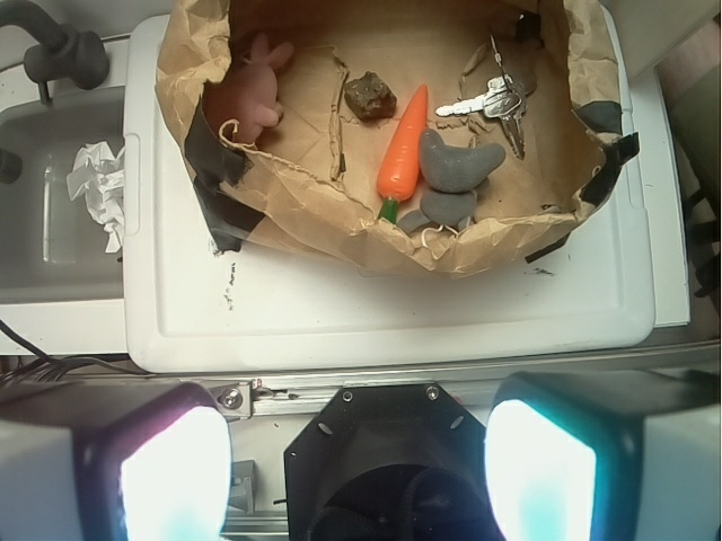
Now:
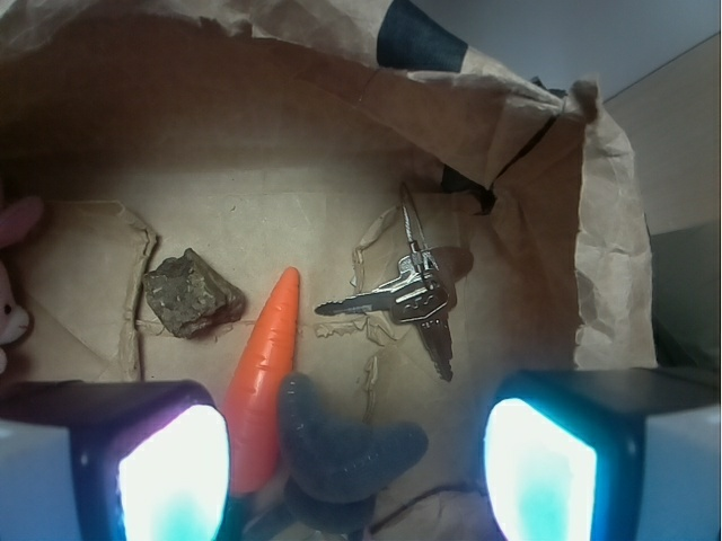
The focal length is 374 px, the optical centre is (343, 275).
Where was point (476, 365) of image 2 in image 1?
[541, 149]
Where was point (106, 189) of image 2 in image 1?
[320, 46]
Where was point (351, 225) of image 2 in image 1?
[458, 64]
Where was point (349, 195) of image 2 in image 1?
[456, 46]
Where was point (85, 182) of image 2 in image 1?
[309, 41]
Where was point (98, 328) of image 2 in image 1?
[318, 116]
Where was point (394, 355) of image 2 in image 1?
[486, 141]
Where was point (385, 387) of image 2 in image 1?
hidden
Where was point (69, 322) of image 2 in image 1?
[302, 113]
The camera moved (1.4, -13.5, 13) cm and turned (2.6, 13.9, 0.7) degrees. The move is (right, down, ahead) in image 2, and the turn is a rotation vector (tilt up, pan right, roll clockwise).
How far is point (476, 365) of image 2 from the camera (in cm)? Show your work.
In image 1: (541, 149)
Lens distortion: too large to triangulate
Estimated depth ≈ 19.2 cm
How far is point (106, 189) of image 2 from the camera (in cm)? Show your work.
In image 1: (320, 46)
Lens distortion: too large to triangulate
Estimated depth ≈ 16.0 cm
